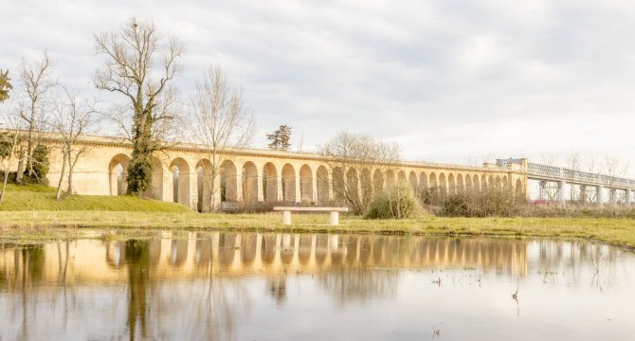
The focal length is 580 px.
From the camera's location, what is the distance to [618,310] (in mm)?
7152

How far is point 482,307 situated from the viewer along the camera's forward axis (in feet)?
23.5

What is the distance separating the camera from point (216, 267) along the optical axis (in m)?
10.1

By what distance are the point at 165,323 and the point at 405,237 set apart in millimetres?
13334

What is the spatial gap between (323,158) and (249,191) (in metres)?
8.76

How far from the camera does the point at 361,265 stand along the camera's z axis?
35.5 feet

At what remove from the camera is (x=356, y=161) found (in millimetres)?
42969

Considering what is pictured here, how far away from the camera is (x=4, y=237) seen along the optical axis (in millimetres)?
15406

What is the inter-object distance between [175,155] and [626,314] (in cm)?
4680

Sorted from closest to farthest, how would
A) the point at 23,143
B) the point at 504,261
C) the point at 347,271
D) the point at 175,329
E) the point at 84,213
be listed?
the point at 175,329, the point at 347,271, the point at 504,261, the point at 84,213, the point at 23,143

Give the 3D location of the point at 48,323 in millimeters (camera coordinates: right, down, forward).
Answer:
(-2646, 1507, 5730)

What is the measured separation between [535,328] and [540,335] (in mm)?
341

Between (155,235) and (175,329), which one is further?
(155,235)

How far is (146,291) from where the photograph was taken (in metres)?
7.57

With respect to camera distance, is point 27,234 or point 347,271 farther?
point 27,234

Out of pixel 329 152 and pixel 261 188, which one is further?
pixel 261 188

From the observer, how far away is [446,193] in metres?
40.9

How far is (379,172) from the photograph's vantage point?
41.7m

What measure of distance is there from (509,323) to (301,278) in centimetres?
378

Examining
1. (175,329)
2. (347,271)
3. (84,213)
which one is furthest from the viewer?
(84,213)

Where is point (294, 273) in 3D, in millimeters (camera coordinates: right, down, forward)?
(-392, 1735, 9820)

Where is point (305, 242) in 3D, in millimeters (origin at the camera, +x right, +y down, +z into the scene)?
(-326, 1992, 15992)

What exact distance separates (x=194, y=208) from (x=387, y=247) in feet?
122
